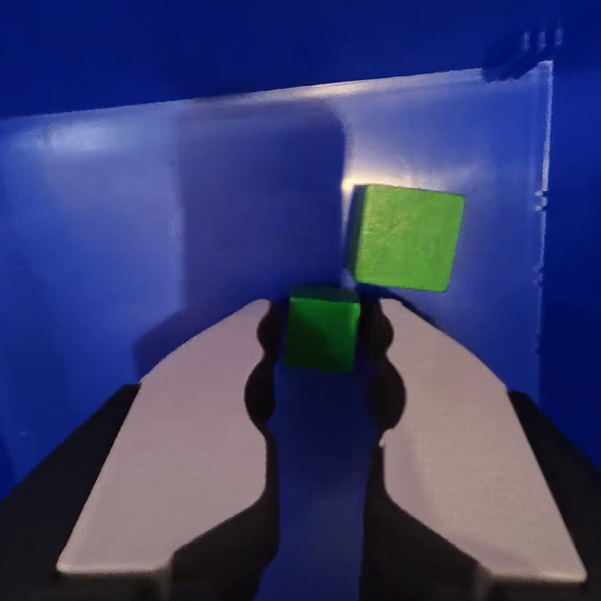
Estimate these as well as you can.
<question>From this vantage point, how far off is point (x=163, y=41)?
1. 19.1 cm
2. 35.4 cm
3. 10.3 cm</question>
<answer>3</answer>
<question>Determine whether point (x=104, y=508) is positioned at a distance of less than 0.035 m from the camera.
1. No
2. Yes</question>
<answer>1</answer>
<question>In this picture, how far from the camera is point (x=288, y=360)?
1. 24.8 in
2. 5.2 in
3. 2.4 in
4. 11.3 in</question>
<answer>2</answer>
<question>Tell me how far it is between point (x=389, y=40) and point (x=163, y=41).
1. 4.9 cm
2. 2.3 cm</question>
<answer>1</answer>
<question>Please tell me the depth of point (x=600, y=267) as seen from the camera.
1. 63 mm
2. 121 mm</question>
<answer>2</answer>
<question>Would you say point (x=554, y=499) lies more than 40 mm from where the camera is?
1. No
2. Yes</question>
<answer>2</answer>
